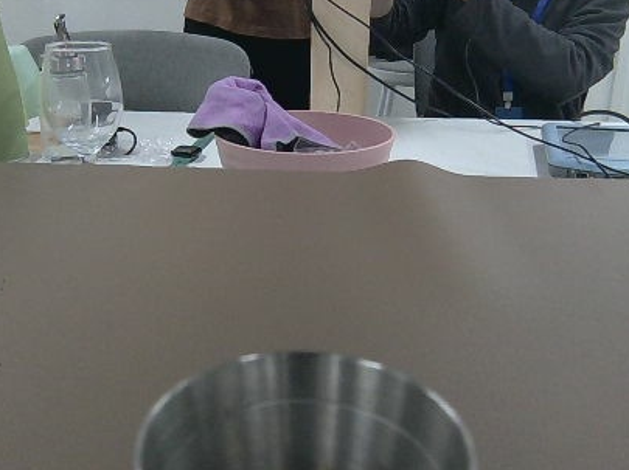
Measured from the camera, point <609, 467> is 27.7 centimetres away.
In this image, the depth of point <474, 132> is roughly 120.2 centimetres.
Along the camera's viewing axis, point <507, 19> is 126.0 centimetres out.
